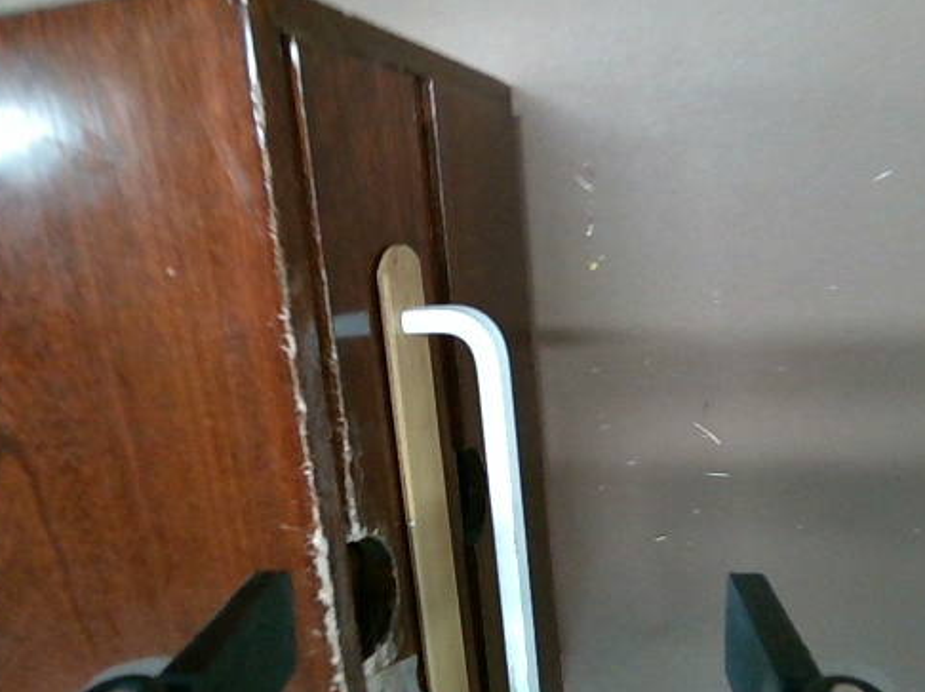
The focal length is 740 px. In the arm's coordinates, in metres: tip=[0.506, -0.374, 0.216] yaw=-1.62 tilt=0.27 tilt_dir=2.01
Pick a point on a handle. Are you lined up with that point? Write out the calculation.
Handle: at (503, 489)
Where the gripper would land: (642, 351)
Offset right in the image ≈ -0.024 m
Offset up in the image ≈ -0.005 m
Image right, in the arm's axes = (cos(yaw), sin(yaw)) = (cos(-1.62), sin(-1.62)) = (-0.049, -0.999)
Image up, in the arm's axes = (-sin(yaw), cos(yaw)) = (0.999, -0.049)
Move = offset right · image right + offset up · image up = -0.024 · (-0.049, -0.999) + (-0.005) · (0.999, -0.049) = (-0.004, 0.024) m
Target = tip + move = (0.506, -0.374) + (-0.004, 0.024) = (0.502, -0.350) m
Length of the move = √((-0.004)² + 0.024²) = 0.024 m
Lined up (within 0.02 m)? 0.024 ≥ 0.02, so no
